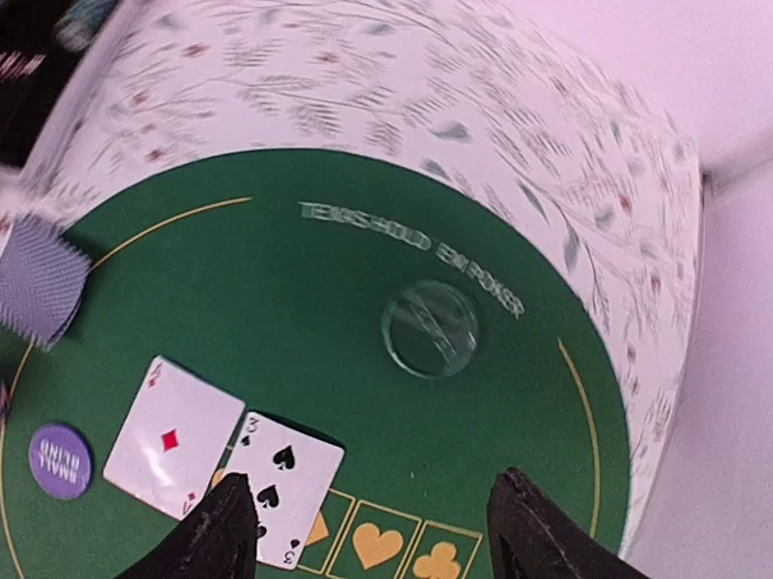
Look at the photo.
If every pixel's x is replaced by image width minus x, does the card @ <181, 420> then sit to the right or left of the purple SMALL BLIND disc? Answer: left
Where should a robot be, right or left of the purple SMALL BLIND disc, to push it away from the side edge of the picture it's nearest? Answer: left
